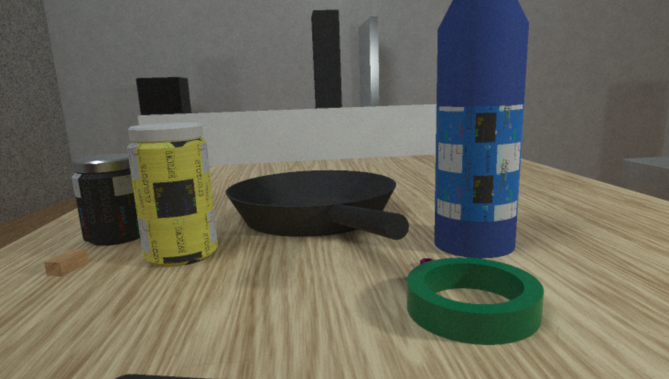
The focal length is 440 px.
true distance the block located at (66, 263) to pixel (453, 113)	42.3 centimetres
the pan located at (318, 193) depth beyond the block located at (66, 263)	27.3 centimetres
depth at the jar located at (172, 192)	44.5 centimetres
